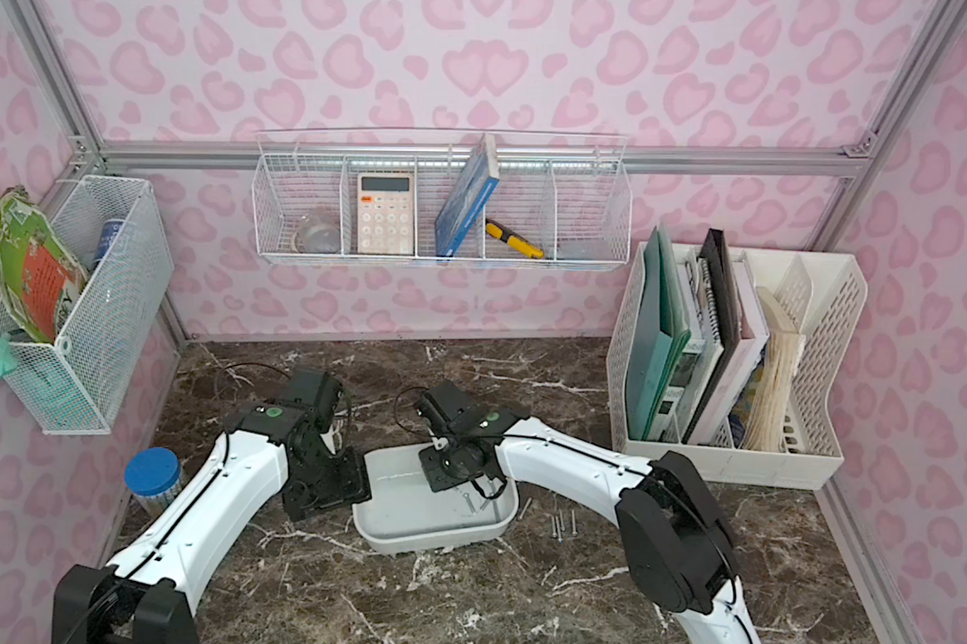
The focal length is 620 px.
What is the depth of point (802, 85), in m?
0.908
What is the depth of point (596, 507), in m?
0.628
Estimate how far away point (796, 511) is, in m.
0.986
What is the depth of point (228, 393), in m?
1.156
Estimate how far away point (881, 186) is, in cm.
97.1
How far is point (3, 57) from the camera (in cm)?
79.6
